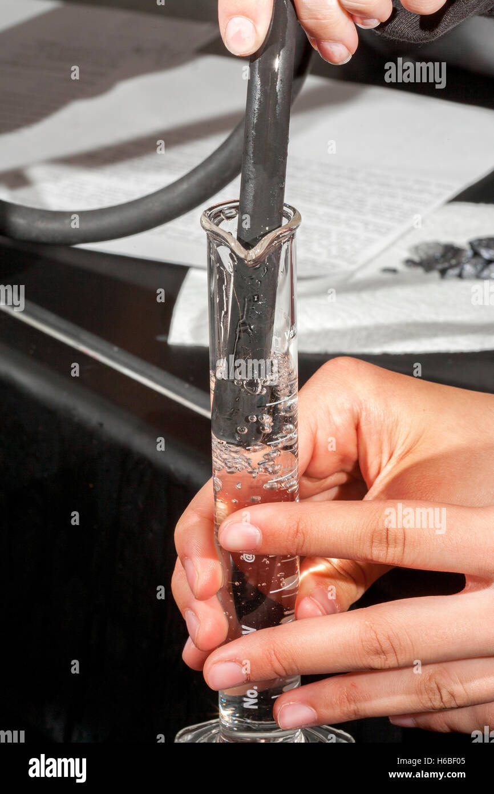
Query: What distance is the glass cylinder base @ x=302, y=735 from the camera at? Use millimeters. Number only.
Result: 411
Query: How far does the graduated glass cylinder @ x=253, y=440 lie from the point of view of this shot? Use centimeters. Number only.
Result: 38.1
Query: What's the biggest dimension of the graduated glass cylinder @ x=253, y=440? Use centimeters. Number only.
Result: 16.4
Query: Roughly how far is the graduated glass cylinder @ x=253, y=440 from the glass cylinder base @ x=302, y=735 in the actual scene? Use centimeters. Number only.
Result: 10.4
